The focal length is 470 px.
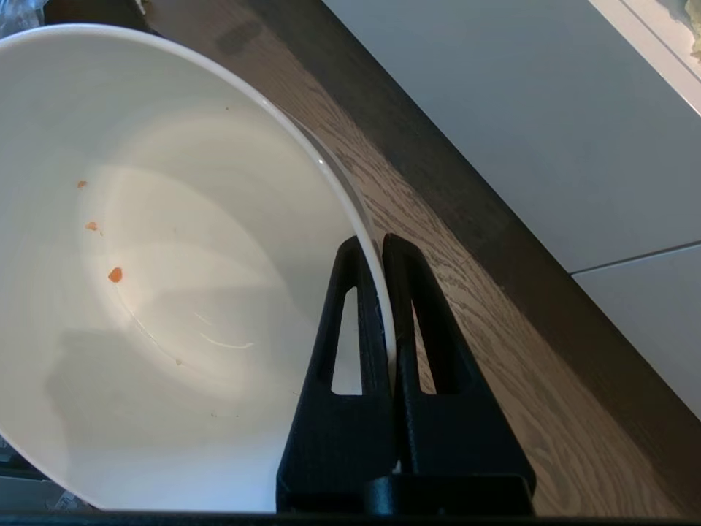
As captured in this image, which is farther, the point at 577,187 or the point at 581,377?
the point at 581,377

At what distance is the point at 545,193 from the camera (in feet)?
1.762

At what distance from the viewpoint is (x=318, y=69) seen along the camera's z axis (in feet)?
2.520

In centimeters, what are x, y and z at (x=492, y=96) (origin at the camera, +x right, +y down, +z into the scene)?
(14.9, -17.5, 49.6)

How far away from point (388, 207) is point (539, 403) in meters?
0.373

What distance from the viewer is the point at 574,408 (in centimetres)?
70.7

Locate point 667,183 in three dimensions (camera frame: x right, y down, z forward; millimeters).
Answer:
(257, -64, 384)

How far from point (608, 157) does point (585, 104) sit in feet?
0.180

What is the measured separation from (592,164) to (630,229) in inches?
3.01

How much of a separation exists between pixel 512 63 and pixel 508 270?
36.6cm

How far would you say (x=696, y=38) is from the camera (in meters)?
0.328

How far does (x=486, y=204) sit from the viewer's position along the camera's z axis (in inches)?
29.32

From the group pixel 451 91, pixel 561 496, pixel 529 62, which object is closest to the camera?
pixel 529 62

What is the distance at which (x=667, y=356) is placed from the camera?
1.843 ft

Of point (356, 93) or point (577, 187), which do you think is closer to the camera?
point (577, 187)

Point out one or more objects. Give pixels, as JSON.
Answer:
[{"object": "dish", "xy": [92, 256]}]

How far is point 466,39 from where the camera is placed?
468 mm

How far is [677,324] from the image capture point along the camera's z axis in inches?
19.83
